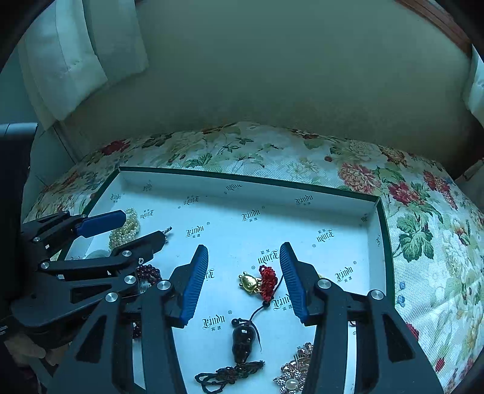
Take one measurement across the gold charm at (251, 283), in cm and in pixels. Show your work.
Physical span ≈ 1.9 cm
Endpoints: (239, 278), (260, 288)
Span in pixels = √((260 − 239)² + (288 − 278)²) = 23 px
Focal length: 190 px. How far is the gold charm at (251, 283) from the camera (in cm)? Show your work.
Depth = focal length × physical span ÷ span in pixels = 190 × 1.9 ÷ 23 = 15.7 cm
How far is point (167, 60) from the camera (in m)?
0.288
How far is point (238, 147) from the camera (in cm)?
27.9
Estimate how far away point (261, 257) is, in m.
0.163
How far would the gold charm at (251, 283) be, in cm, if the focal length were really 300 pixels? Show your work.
Depth = focal length × physical span ÷ span in pixels = 300 × 1.9 ÷ 23 = 24.8 cm
